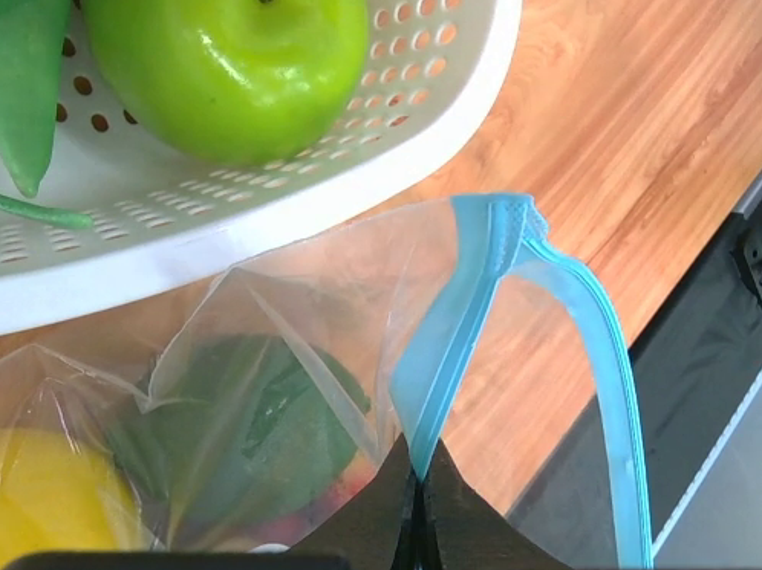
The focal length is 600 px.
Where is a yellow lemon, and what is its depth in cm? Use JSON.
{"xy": [9, 494], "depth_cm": 21.2}
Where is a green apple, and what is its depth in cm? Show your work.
Location: (240, 78)
Edge pixels: (107, 79), (357, 79)
Apparent size = 357 - 107 = 250 px
Actual size ~ 7.0 cm
Depth = focal length * actual size / apparent size = 600 * 7.0 / 250 = 16.8 cm
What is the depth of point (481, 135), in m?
0.291
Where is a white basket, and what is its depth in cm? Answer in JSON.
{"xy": [179, 219], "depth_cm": 15.8}
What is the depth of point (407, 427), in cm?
11.9
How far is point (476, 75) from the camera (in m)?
0.180
